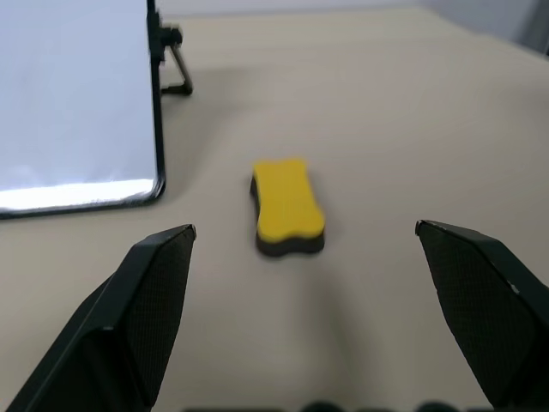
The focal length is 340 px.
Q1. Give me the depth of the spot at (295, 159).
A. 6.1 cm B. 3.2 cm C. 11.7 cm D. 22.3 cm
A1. D

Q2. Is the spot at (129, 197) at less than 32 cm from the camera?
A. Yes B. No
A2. A

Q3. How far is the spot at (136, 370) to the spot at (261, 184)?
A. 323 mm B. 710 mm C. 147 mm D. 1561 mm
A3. C

